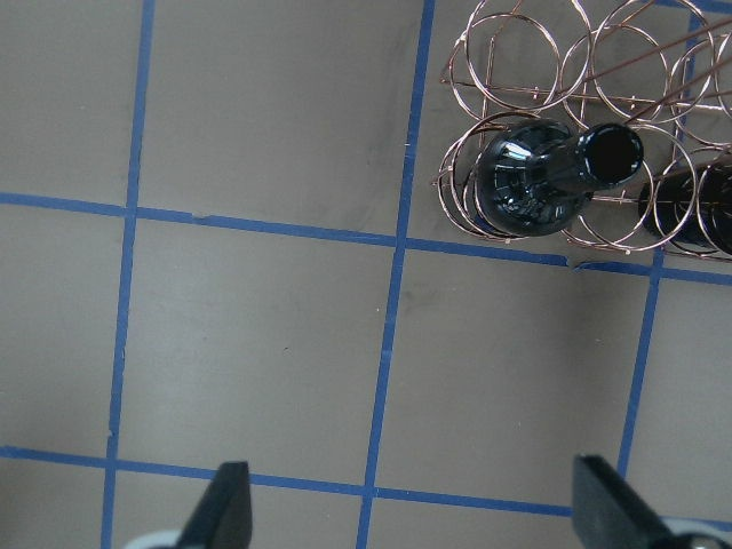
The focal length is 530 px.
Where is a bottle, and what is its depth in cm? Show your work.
Position in the image: (540, 172)
Edges: (558, 122), (558, 230)
Size in the image = 230 − 122 = 108 px
True size ≈ 6.3 cm
Depth = focal length × true size / size in the image = 530 × 6.3 / 108 = 30.9 cm
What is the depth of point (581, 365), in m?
0.495
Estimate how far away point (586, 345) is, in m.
0.493
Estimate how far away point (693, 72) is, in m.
0.473
